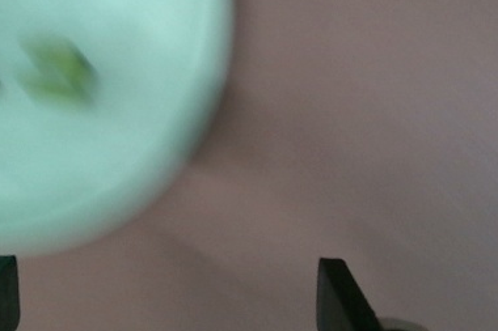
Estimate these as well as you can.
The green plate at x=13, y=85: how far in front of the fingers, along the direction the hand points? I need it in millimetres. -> 59 mm.
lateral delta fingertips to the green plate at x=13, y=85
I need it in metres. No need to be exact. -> Left by 0.07 m.
